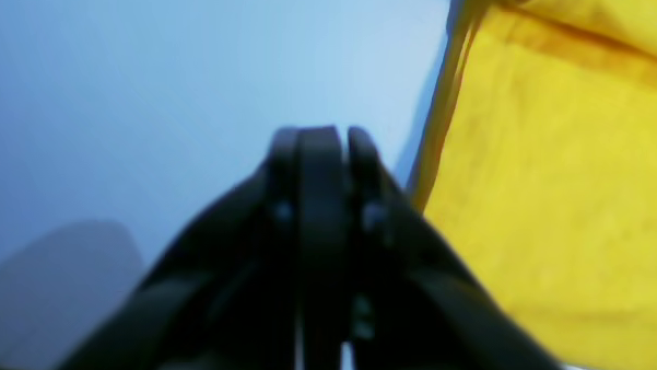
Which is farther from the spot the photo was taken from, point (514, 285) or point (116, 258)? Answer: point (514, 285)
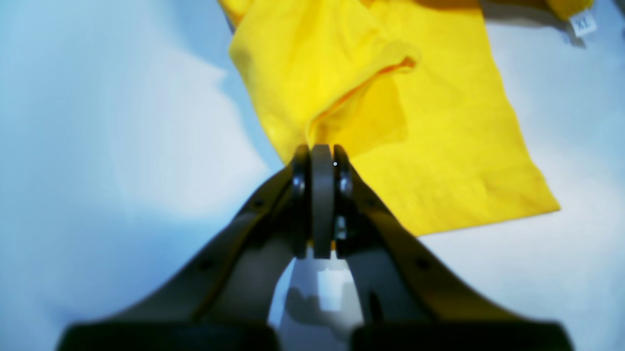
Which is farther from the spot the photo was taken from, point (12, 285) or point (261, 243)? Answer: point (12, 285)
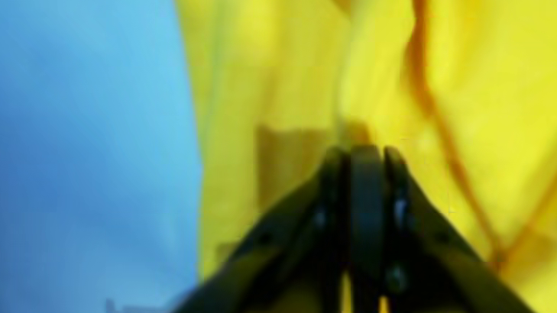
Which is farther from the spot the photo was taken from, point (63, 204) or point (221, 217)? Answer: point (63, 204)
